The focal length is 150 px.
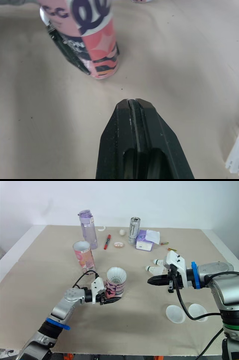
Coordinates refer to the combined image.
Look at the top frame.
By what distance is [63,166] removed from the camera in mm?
176

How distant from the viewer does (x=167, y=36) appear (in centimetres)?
25.1

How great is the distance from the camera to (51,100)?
21.3 centimetres

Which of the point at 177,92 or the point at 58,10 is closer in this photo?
the point at 58,10

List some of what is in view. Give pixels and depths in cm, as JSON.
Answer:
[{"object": "held tube", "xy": [93, 41], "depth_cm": 15.0}]

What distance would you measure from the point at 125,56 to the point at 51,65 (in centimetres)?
12.3

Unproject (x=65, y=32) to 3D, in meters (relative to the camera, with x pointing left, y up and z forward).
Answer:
(0.053, 0.056, 0.140)

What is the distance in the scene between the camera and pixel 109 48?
17.1cm

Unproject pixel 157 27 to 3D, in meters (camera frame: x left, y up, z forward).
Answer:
(-0.066, 0.113, 0.261)

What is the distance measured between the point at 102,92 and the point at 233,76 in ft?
0.641

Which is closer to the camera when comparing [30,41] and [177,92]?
[177,92]

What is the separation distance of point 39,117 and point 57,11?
0.483ft

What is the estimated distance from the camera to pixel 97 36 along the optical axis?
146mm

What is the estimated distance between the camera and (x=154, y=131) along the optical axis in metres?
0.063

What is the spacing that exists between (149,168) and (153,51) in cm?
20.7

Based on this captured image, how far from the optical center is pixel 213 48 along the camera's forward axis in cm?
23.7

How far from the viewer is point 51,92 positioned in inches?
8.60

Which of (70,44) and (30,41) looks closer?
(70,44)
